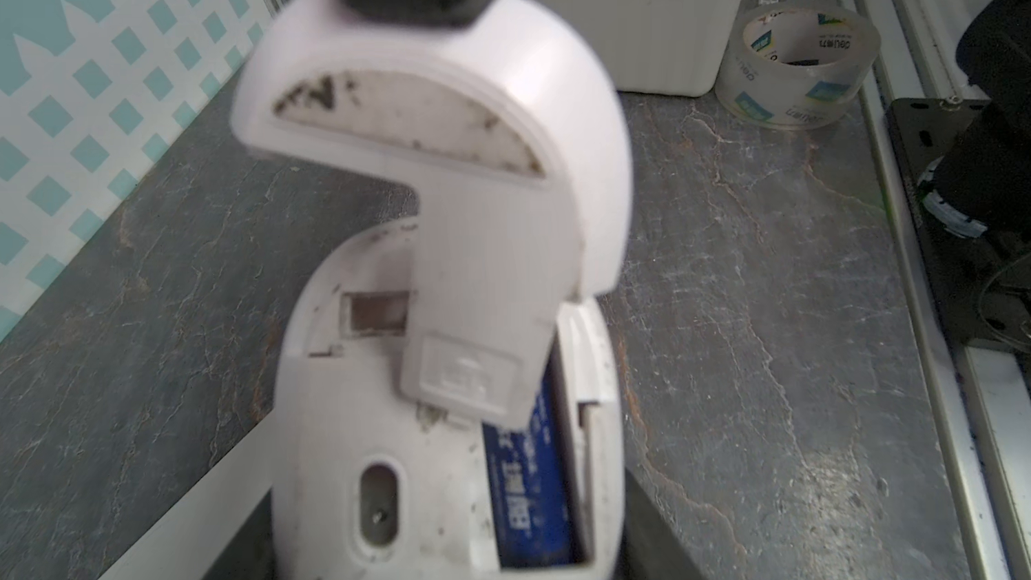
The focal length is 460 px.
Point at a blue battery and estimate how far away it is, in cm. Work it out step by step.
Location: (525, 465)
Edges: (488, 475), (564, 464)
Span in pixels = sqrt((564 - 488)^2 + (475 - 464)^2) = 77 px
True span: about 1.2 cm
Distance from the camera = focal length * true span / span in pixels = 460 * 1.2 / 77 = 7.2 cm
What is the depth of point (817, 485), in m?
0.244
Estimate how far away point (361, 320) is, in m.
0.073
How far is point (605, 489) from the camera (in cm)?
7.0
